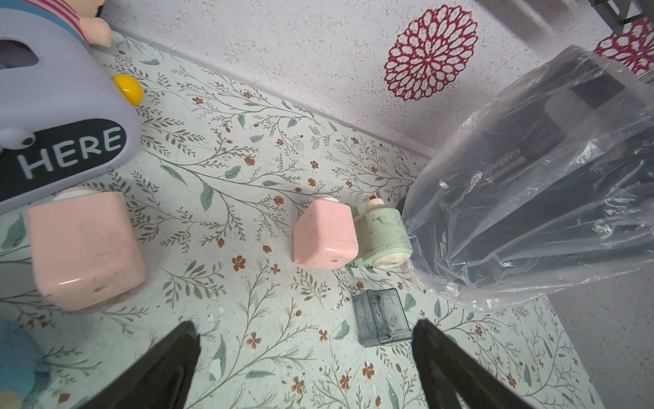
Q: i need the depth for the pink sharpener at pixel [326, 233]
Answer in centimetres. Leave out the unit.
A: 24.2
Q: i need the depth for the green sharpener at pixel [384, 230]
Answer in centimetres. Leave out the unit.
A: 27.9
Q: i need the depth for the spot at pixel [201, 233]
Answer in centimetres. Leave out the unit.
A: 26.6
Q: i need the depth for the grey tray at pixel [379, 317]
Answer in centimetres. Leave out the unit.
A: 30.3
Q: i need the depth for the spot at pixel [547, 214]
Answer in centimetres. Leave out the unit.
A: 23.7
